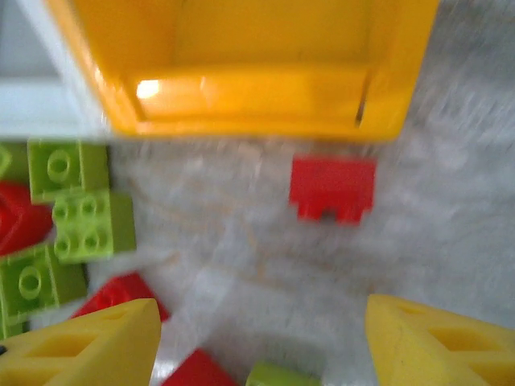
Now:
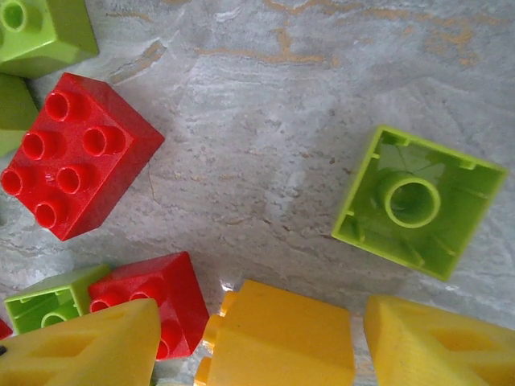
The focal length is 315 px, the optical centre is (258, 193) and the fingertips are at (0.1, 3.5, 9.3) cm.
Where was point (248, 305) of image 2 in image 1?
out of view
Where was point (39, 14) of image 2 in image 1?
[106, 238]
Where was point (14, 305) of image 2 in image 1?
out of view
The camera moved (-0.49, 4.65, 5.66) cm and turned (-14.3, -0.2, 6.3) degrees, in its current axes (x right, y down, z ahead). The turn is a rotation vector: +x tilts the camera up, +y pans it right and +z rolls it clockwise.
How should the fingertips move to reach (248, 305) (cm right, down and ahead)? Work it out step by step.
In image 1: out of view, so can't triangulate
Estimated depth ≈ 10.2 cm
Right of the camera = (x - centre x) * depth / focal length = (248 - 258) * 10.2 / 315 = -0.3 cm
Down from the camera = (y - centre y) * depth / focal length = (305 - 193) * 10.2 / 315 = 3.6 cm
From the fingertips = (right, down, depth) - fingertips = (-0.3, 3.6, 10.2) - (0.1, 3.5, 9.3) = (-0.4, 0.1, 0.9) cm
Between the fingers? maybe
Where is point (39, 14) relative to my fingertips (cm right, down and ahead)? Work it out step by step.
In image 1: (106, 238)
Lens distortion: small
Corrected for the turn = (106, 238) rotated by (14.3, 0.2, -6.3) degrees = (110, 175)
Disparity in y = 175 - 14 = 161 px
Pixels from centre = 175 - 193 = -18 px
Depth = (focal length * move down - pixels from centre * move ahead) / disparity = (315 * 4.65 - (-18) * 5.66) / 161 = (1464.75 - (-101.88)) / 161 = 1566.63 / 161 = 9.7 cm
Right of the camera = (x - centre x) * depth / focal length = (39 - 258) * 9.7 / 315 = -6.7 cm
Down from the camera = (y - centre y) * depth / focal length = (14 - 193) * 9.7 / 315 = -5.5 cm
From the fingertips = (right, down, depth) - fingertips = (-6.7, -5.5, 9.7) - (0.1, 3.5, 9.3) = (-6.8, -9.0, 0.4) cm
Between the fingers? no
